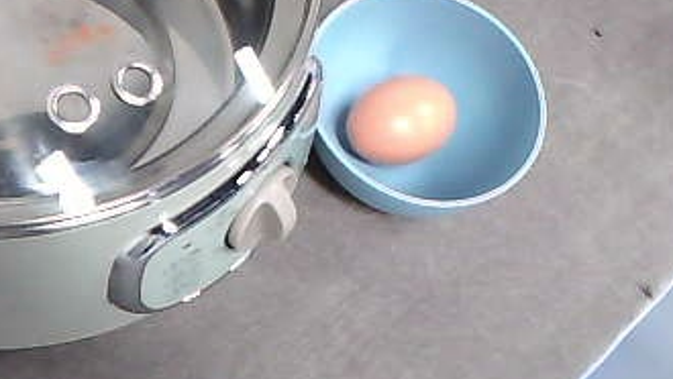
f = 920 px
**Question:** How wide is the egg, for grasping purposes, in centimetres? Roughly is fine. Tell me briefly.
**Answer:** The egg is approximately 6 cm in width.

**Question:** Guess how far the bowl is from the lens. In centimetres, please. Roughly is fine. Use a full sentence.
**Answer:** As far as I can tell, the bowl is 47 cm from the camera.

